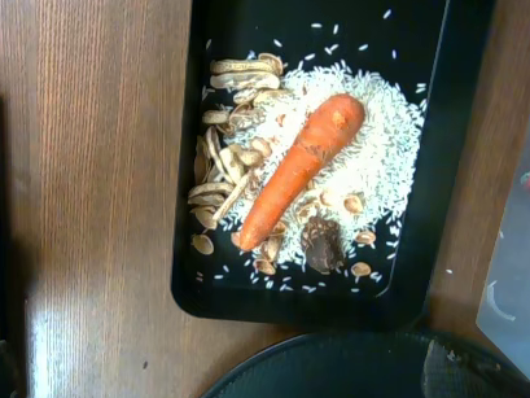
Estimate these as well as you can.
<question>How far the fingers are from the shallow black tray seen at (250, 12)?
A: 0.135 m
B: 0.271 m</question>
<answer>B: 0.271 m</answer>
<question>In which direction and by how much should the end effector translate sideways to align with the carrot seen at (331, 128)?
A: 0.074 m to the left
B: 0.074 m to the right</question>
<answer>B: 0.074 m to the right</answer>
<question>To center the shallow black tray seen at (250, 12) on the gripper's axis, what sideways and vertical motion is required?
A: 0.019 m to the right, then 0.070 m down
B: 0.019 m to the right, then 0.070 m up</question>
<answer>B: 0.019 m to the right, then 0.070 m up</answer>
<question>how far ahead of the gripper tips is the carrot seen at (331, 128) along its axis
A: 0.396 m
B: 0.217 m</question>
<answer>B: 0.217 m</answer>
